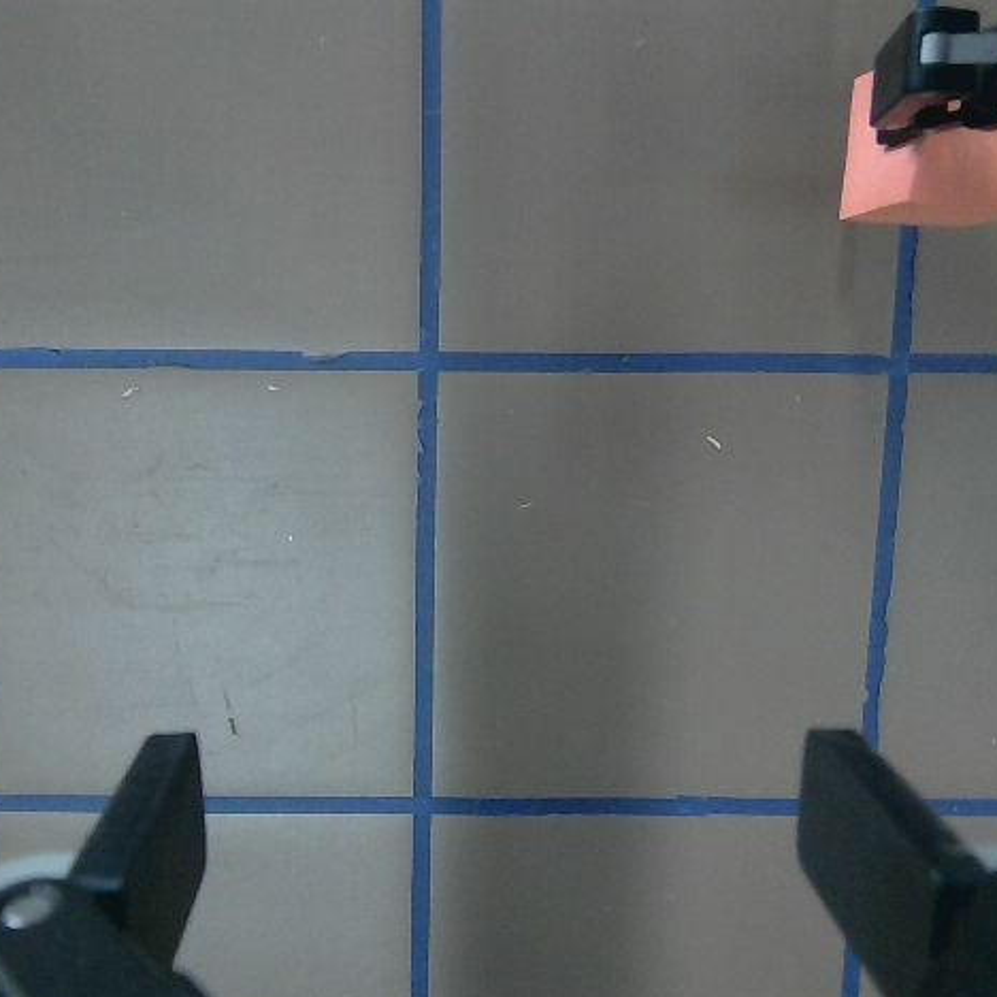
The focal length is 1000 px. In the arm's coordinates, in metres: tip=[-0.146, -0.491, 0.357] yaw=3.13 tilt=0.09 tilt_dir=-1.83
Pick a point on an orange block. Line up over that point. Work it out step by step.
Orange block: at (953, 180)
Going straight down, the gripper lands at: (451, 501)
Error right in the image ≈ 0.196 m
Error up in the image ≈ 0.137 m
Image right, in the arm's axes = (cos(yaw), sin(yaw)) = (cos(3.13), sin(3.13)) = (-1.000, 0.012)
Image up, in the arm's axes = (-sin(yaw), cos(yaw)) = (-0.012, -1.000)
Move = error right · image right + error up · image up = 0.196 · (-1.000, 0.012) + 0.137 · (-0.012, -1.000) = (-0.198, -0.135) m
Target = tip + move = (-0.146, -0.491) + (-0.198, -0.135) = (-0.344, -0.626) m
Length of the move = √((-0.198)² + (-0.135)²) = 0.240 m
Already lined up (within 0.02 m)? 0.240 ≥ 0.02, so no
